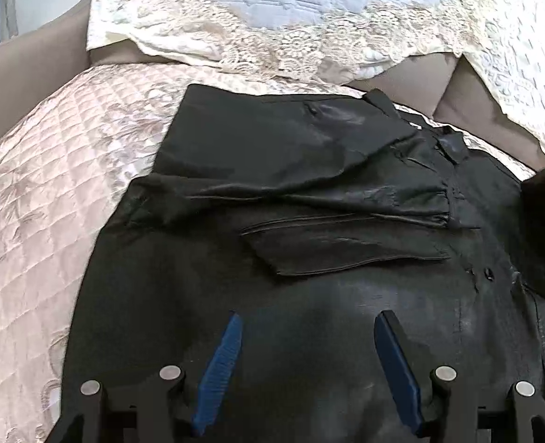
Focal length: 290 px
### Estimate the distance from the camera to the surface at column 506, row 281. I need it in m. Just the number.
0.208

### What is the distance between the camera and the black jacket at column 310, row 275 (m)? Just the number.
0.161

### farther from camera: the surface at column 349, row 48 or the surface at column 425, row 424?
surface at column 349, row 48

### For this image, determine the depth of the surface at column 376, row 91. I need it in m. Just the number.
0.398

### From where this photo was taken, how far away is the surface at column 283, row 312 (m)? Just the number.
0.144

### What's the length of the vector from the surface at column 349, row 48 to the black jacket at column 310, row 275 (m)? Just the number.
0.390

